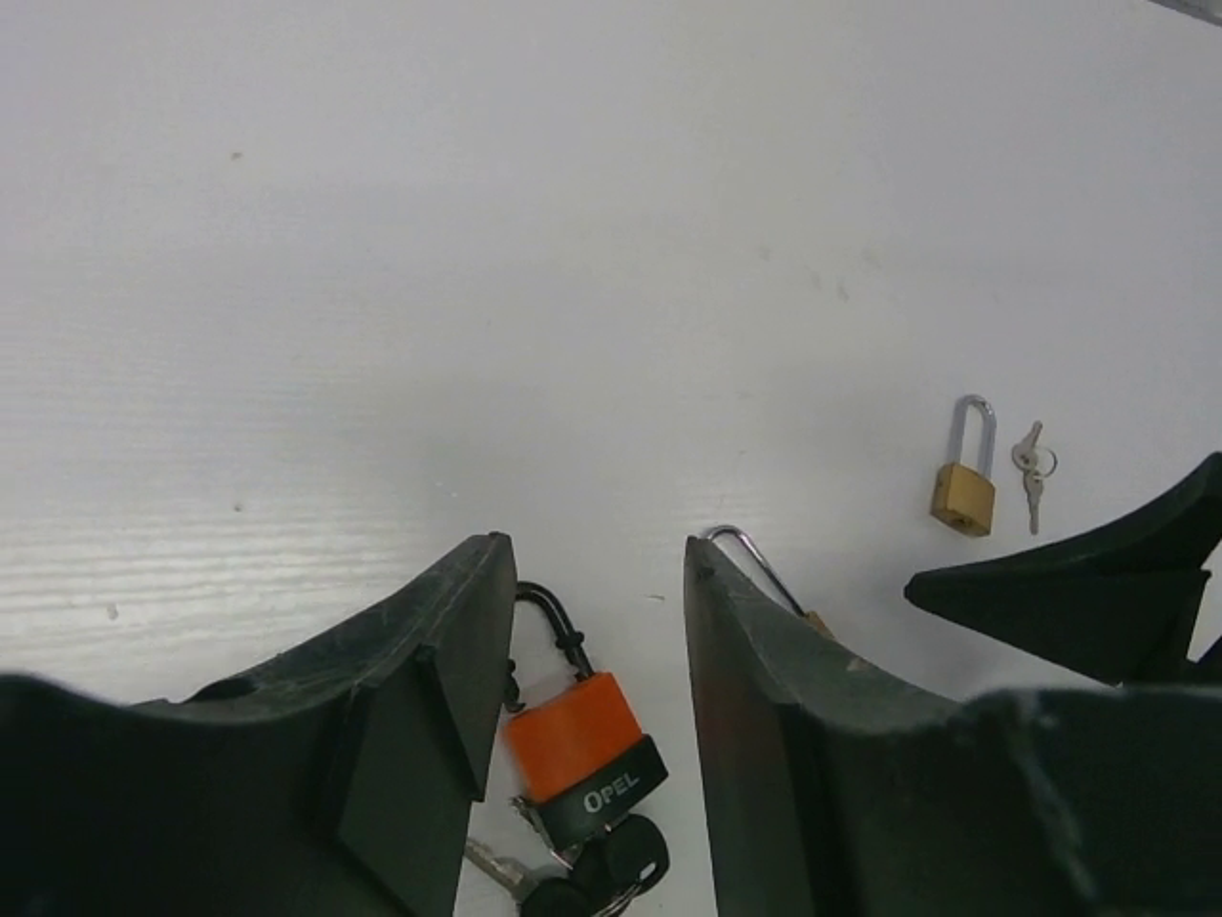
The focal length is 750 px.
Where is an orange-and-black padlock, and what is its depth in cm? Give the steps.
Location: (587, 763)
Endpoints: (506, 741), (612, 676)
Apparent size = √((612 - 506)² + (741 - 676)²) = 124 px
Physical size ≈ 4.1 cm
Distance = focal length × physical size / apparent size = 750 × 4.1 / 124 = 24.8 cm
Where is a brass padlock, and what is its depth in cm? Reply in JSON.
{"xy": [965, 495], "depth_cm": 35.1}
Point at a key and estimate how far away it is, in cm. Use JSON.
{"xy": [1033, 482], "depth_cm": 38.8}
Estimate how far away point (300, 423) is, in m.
0.250
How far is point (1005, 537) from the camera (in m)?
0.372
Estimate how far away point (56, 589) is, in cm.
21.4
